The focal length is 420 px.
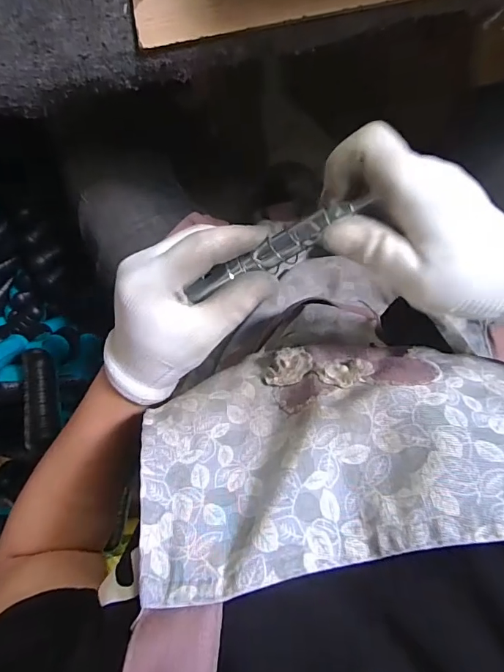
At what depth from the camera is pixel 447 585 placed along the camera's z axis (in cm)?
18.4

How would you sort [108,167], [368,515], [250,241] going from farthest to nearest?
[108,167] → [250,241] → [368,515]

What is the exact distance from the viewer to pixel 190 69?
0.278 metres

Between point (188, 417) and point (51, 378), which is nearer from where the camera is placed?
point (188, 417)

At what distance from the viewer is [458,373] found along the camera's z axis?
0.814 feet

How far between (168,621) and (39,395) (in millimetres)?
318

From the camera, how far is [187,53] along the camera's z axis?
0.882ft

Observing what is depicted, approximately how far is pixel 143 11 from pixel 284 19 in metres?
0.093

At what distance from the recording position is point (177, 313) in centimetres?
24.6

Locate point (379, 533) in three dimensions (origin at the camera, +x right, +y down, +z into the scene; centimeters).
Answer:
(5.6, 8.7, 19.9)

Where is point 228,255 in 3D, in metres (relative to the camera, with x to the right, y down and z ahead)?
(-0.015, -0.049, 0.246)

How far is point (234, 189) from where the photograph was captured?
795 mm

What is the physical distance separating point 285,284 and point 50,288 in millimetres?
381

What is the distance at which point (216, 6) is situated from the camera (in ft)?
0.842

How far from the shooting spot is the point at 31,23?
0.879 feet

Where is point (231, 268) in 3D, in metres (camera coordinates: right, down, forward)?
(-0.013, -0.043, 0.261)

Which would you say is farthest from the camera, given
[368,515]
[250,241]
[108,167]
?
[108,167]

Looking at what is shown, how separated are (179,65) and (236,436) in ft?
0.818

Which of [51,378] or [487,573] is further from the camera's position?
[51,378]

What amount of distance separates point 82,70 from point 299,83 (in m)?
0.592

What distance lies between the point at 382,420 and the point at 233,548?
0.318ft

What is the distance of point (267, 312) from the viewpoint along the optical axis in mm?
455

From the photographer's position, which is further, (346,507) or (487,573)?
(346,507)
